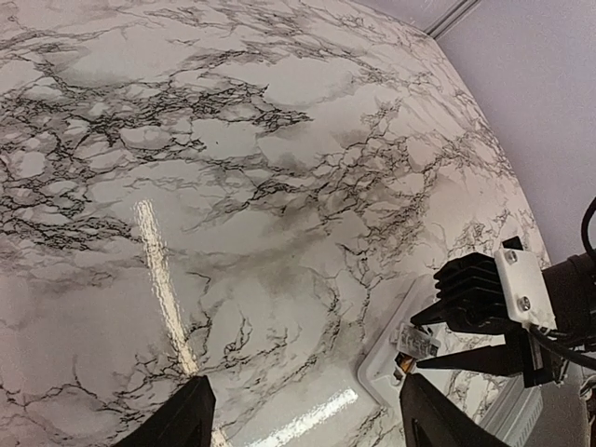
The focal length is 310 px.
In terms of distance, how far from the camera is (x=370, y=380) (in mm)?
215

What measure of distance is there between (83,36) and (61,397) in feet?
0.974

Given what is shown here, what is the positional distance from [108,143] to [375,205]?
0.245 metres

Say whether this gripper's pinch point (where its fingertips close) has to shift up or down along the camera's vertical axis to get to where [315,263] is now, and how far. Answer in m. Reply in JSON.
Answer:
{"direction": "up", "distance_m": 0.027}

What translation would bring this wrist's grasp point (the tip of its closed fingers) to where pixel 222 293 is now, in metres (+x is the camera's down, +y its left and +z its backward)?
(-0.011, 0.055, -0.109)

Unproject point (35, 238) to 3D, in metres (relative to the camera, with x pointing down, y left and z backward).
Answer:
(0.005, 0.169, -0.148)

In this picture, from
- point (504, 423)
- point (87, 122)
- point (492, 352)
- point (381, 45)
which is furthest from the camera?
point (381, 45)

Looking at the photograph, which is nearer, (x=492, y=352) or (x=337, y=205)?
(x=492, y=352)

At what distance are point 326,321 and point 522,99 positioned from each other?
72.4cm

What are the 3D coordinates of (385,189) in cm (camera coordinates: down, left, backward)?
(-4.3, -8.6, -32.5)

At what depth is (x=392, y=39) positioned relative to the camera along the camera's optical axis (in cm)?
51.9

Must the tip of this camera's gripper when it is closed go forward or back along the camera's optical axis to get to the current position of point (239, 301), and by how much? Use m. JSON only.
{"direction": "forward", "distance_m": 0.113}

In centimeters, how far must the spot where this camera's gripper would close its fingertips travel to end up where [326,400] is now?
13.8

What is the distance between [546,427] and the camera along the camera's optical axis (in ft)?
1.177

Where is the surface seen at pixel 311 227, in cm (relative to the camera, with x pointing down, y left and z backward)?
(-0.2, -0.6, -25.8)

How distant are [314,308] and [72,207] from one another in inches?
7.40

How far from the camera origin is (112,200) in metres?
0.184

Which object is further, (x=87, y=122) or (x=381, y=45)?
(x=381, y=45)

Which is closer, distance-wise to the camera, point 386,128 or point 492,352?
point 492,352

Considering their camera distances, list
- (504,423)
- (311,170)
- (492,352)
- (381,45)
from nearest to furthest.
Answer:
(492,352)
(311,170)
(504,423)
(381,45)

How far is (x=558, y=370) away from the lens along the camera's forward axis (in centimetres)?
13.4

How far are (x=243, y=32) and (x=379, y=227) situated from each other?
0.879 ft

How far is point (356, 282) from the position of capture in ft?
0.856

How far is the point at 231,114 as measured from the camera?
0.849 feet

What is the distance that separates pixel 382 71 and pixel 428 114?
10.2 centimetres

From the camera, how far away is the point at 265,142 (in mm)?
266

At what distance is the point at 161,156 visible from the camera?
0.698ft
